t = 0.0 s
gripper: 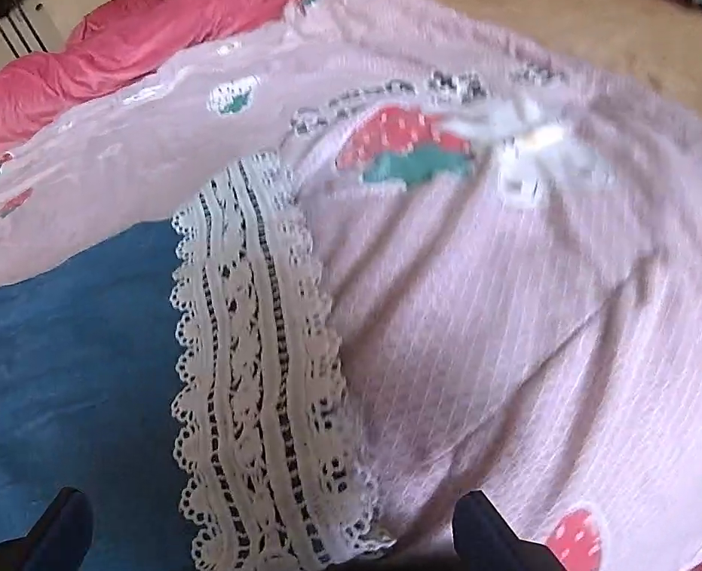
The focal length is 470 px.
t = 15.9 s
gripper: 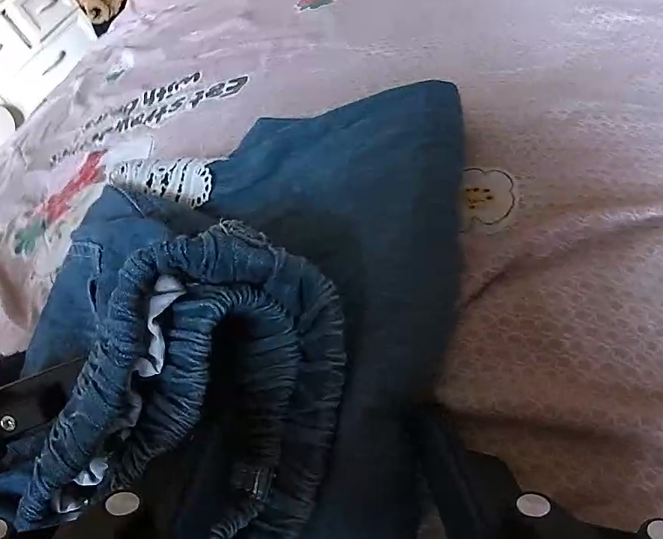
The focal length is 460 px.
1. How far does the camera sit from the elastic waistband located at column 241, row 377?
10.9 centimetres.
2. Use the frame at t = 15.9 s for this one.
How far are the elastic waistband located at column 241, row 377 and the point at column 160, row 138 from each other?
26.3 centimetres.
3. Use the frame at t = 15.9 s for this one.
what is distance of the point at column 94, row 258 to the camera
15.7 centimetres.
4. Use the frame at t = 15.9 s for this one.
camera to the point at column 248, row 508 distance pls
9.8 centimetres.
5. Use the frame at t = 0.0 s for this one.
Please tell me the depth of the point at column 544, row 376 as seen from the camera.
14.5 centimetres.
